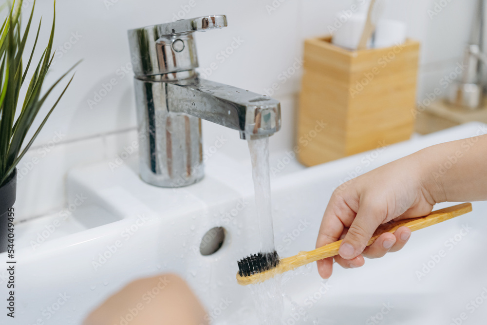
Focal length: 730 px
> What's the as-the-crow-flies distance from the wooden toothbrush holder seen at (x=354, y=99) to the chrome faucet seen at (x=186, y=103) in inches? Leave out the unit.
6.8
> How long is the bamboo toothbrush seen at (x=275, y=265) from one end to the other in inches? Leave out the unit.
6.4
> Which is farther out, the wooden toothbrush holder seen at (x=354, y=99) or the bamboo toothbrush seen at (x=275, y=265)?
wooden toothbrush holder
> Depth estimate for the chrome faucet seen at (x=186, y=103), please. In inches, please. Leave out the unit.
19.8
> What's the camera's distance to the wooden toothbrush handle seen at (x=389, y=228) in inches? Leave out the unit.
20.4
